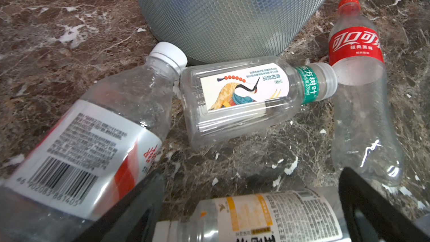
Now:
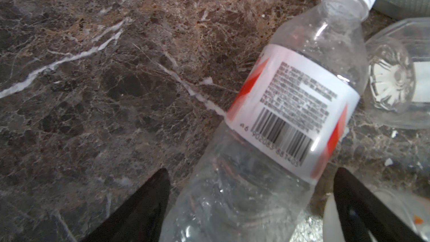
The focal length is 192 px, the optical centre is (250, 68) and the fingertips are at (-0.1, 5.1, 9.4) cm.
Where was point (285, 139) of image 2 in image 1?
[66, 181]
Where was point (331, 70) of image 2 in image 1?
[122, 114]
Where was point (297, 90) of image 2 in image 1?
[87, 134]
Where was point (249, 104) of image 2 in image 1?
[35, 157]
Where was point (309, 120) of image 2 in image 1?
[96, 159]
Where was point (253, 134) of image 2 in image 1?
[30, 185]
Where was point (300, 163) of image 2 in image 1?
[80, 201]
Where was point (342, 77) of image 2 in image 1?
[133, 118]
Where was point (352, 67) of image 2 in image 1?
[150, 109]
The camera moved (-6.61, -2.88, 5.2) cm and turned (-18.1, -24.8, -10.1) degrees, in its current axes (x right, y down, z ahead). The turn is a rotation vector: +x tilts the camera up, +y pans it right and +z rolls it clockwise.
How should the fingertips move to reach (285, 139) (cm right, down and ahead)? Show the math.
Match in image 1: (66, 181)
Lens distortion: small
Without the rotation = (66, 181) rotated by (18.1, 24.8, 10.1) degrees = (186, 77)
Parallax in x = 186 - 285 = -99 px
Pixels from centre = 186 - 250 = -64 px
Depth = (focal length · move right - pixels from centre · move ahead) / parallax = (192 · (-6.61) - (-64) · 5.2) / (-99) = (-1269.12 - (-332.8)) / (-99) = -936.32 / (-99) = 9.5 cm
Right of the camera ≈ 1.7 cm
Down from the camera ≈ 3.3 cm
From the fingertips = (right, down, depth) - fingertips = (1.7, 3.3, 9.5) - (-0.1, 5.1, 9.4) = (1.8, -1.8, 0.1) cm
Between the fingers? maybe
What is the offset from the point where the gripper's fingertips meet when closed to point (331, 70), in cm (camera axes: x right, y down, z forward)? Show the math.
Match in image 1: (122, 114)
Lens distortion: small
Without the rotation = (122, 114) rotated by (18.1, 24.8, 10.1) degrees = (221, 37)
Parallax in x = 221 - 331 = -110 px
Pixels from centre = 221 - 250 = -29 px
Depth = (focal length · move right - pixels from centre · move ahead) / parallax = (192 · (-6.61) - (-29) · 5.2) / (-110) = (-1269.12 - (-150.8)) / (-110) = -1118.32 / (-110) = 10.2 cm
Right of the camera = (x - centre x) · depth / focal length = (331 - 250) · 10.2 / 192 = 4.3 cm
Down from the camera = (y - centre y) · depth / focal length = (70 - 68) · 10.2 / 192 = 0.1 cm
From the fingertips = (right, down, depth) - fingertips = (4.3, 0.1, 10.2) - (-0.1, 5.1, 9.4) = (4.4, -5.0, 0.8) cm
Between the fingers? no
